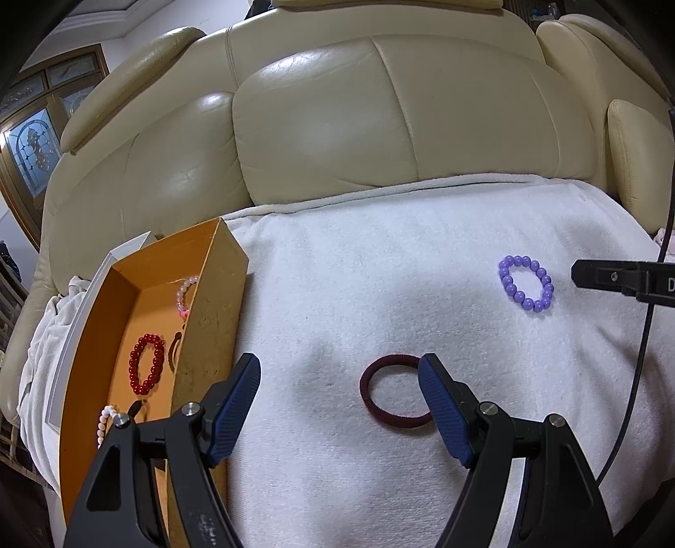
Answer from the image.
Point (x=122, y=271) is at a depth of twenty-five centimetres.
The distance from the camera to point (x=121, y=278) is twenty-six centimetres.
The distance from the camera to point (x=445, y=85) is twenty-five centimetres.
Depth comparison of point (x=236, y=329) and point (x=466, y=361): the farther is point (x=236, y=329).
A straight line from point (x=466, y=361) to point (x=121, y=278) would be thirty-nine centimetres long.
The segment joining point (x=445, y=85) and point (x=236, y=329) has a length of thirty-nine centimetres.
